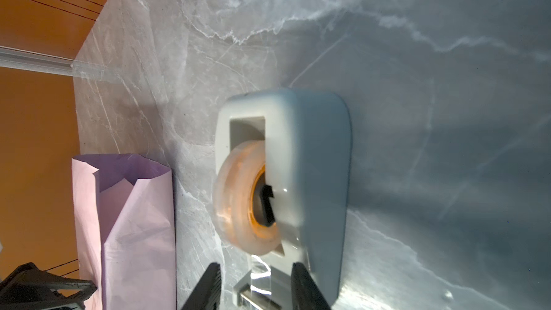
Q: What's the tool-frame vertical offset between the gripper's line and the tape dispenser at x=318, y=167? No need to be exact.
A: up by 4 centimeters
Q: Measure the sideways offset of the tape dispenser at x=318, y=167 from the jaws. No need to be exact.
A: right by 3 centimeters
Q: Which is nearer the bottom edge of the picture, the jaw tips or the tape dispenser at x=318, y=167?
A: the jaw tips
